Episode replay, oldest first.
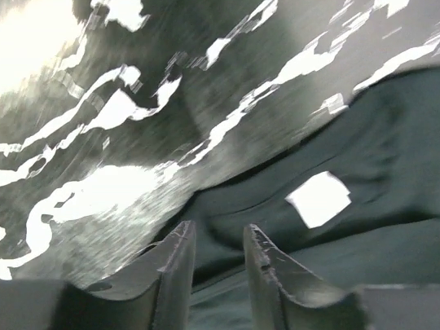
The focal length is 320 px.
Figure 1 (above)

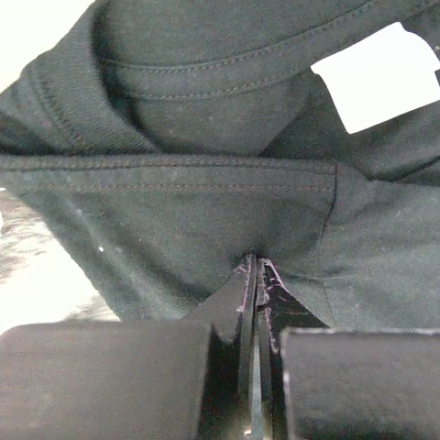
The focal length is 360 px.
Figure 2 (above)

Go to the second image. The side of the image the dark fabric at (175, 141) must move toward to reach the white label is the right.
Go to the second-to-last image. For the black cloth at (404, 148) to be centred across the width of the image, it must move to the left.
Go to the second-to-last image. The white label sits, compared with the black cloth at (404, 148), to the left in the photo.
